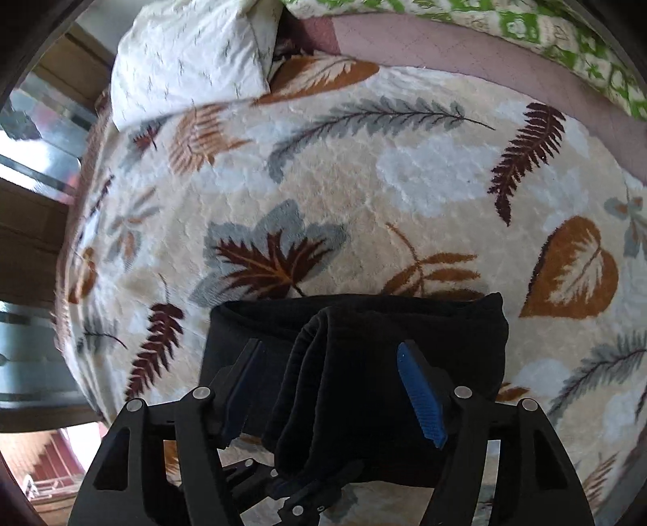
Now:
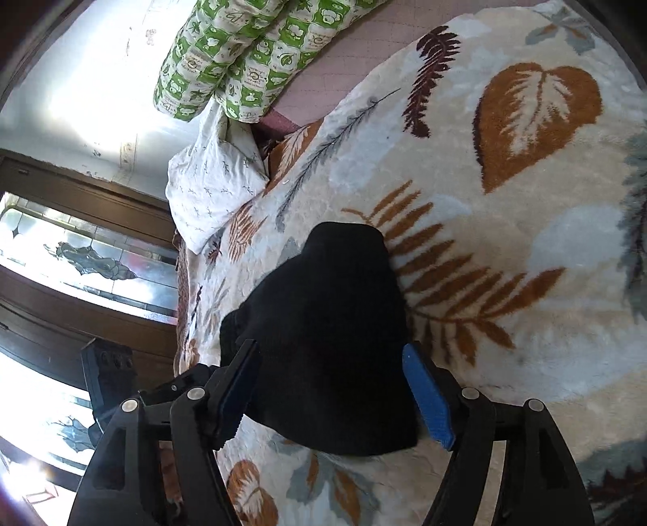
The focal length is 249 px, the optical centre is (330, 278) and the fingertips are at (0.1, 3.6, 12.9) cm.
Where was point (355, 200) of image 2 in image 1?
[409, 225]
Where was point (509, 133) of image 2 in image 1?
[558, 284]
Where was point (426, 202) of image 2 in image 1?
[479, 291]
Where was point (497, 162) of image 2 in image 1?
[538, 297]
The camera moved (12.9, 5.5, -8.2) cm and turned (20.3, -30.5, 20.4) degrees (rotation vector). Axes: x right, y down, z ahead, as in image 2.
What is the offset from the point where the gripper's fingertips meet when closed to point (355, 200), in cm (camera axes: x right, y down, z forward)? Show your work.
Same point in image 1: (409, 225)
Lens distortion: small
Corrected for the turn = (409, 225) rotated by (-20.3, 30.5, -20.4) degrees = (577, 250)
Disparity in x = 577 − 355 = 222 px
Pixels from centre = 577 − 330 = 247 px
Depth = (focal length × move right − pixels from centre × move ahead) ÷ disparity = (249 × 12.9 − 247 × (-8.2)) ÷ 222 = (3212.1 − (-2025.4)) ÷ 222 = 5237.5 ÷ 222 = 23.6 cm
Right of the camera ≈ 2.5 cm
Down from the camera ≈ -7.7 cm
Offset = (right, down, depth) − fingertips = (2.5, -7.7, 23.6) − (0.1, 3.6, 12.9) = (2.4, -11.3, 10.7) cm
Would closing now pinch that exact spot? no
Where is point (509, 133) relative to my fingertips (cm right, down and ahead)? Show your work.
Same point in image 1: (558, 284)
Lens distortion: too large to triangulate
Depth ≈ 12.0 cm
Right of the camera ≈ 12.8 cm
Down from the camera ≈ -10.4 cm
Offset = (right, down, depth) − fingertips = (12.8, -10.4, 12.0) − (0.1, 3.6, 12.9) = (12.7, -14.0, -0.9) cm
Would closing now pinch that exact spot? no
